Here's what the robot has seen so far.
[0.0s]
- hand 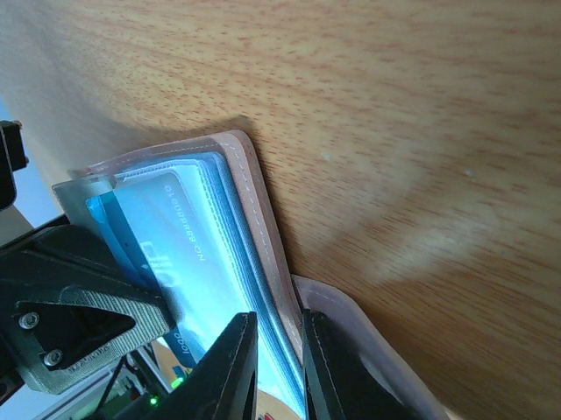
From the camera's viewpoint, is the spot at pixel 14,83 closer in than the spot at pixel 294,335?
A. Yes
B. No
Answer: B
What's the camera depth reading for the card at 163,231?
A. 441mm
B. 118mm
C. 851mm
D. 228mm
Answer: B
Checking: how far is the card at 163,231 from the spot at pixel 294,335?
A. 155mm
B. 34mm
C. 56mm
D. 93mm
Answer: C
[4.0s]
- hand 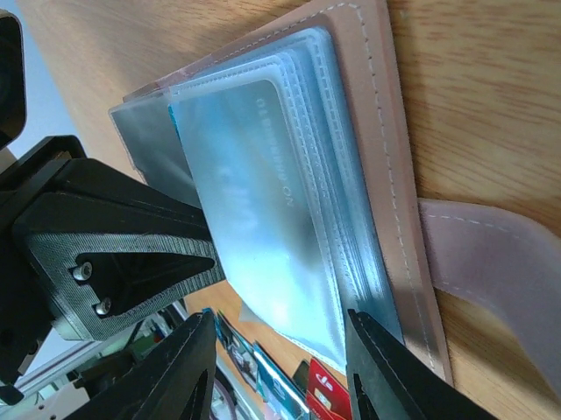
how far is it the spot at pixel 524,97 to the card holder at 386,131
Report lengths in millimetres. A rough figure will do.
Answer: 22mm
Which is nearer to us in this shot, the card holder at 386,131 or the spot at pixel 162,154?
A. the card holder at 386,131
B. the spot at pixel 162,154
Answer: A
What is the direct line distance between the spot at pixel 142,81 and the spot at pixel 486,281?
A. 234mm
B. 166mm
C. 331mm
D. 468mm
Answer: B
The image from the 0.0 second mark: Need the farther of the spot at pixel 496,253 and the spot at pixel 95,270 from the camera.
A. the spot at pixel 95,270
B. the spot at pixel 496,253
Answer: A
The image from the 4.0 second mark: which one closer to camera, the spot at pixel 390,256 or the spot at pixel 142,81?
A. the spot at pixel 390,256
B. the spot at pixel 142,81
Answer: A
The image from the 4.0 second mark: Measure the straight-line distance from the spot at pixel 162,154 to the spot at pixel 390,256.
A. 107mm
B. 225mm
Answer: A
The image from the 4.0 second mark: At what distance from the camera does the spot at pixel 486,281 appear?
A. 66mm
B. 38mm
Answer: A
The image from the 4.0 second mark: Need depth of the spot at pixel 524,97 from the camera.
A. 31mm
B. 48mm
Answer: B
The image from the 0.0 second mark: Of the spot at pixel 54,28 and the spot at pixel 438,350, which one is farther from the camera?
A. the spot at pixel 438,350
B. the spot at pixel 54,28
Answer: B
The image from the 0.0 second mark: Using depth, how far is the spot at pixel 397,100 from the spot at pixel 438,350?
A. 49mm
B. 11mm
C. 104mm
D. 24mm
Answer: A
